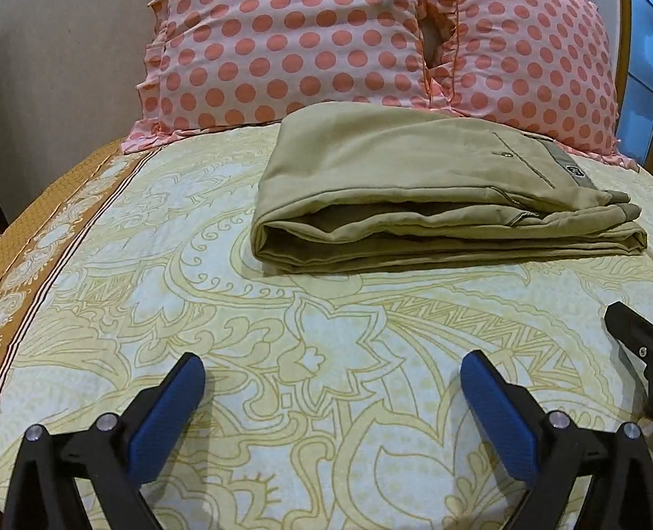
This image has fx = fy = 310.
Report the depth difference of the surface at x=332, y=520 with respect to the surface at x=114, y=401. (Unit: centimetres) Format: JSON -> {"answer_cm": -3.2}
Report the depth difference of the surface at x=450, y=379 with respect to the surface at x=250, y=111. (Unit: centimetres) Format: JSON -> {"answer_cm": -23.7}
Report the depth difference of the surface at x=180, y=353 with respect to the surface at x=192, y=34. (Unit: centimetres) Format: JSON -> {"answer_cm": -17.8}
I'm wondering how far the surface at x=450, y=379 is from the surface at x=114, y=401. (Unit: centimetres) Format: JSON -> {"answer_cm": 15.0}
